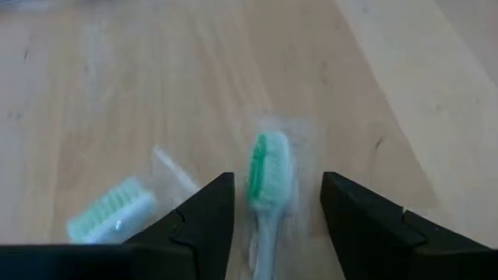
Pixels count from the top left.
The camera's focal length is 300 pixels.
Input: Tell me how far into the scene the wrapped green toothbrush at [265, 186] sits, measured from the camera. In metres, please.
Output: 0.103
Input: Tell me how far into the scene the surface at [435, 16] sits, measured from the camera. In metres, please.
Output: 0.137
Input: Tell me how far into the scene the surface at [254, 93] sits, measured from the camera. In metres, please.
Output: 0.123
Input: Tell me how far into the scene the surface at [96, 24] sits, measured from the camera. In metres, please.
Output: 0.145
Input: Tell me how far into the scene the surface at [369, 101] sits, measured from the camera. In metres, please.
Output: 0.119
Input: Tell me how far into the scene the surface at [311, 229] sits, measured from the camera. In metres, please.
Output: 0.099
